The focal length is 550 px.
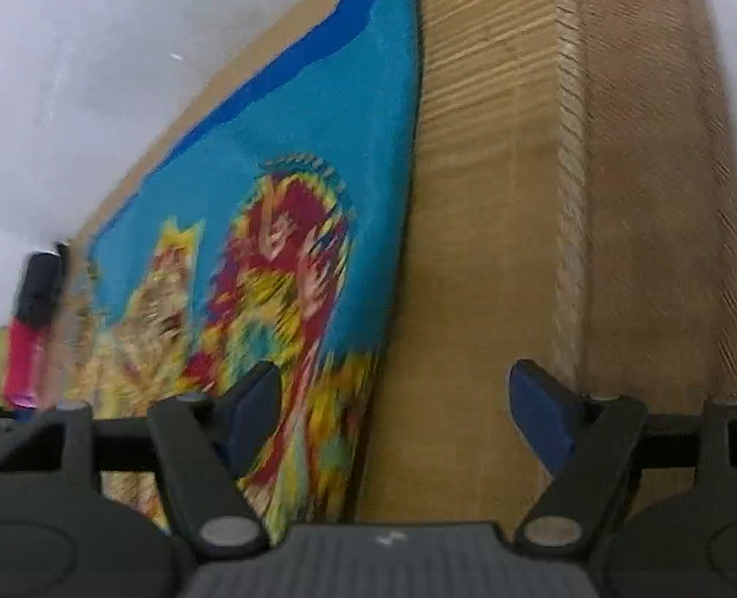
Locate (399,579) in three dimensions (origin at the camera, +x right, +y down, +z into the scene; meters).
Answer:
(0.003, 0.030, 0.053)

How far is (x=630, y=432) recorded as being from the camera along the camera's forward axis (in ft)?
0.28

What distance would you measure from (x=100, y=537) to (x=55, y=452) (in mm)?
38

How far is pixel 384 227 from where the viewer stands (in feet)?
0.72

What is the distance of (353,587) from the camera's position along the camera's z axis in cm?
5.2

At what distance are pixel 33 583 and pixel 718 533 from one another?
0.265ft

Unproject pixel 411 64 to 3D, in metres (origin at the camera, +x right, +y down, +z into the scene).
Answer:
(0.019, -0.107, 0.236)

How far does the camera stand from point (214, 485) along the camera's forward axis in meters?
0.07

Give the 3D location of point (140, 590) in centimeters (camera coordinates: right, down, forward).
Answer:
(-2.5, 3.1, 5.0)

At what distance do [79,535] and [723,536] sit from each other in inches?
3.11

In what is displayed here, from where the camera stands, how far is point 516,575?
53 millimetres

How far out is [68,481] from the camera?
0.07 m

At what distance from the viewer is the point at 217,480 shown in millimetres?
75

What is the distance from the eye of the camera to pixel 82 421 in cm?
8.9

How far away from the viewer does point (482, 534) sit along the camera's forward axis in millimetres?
60
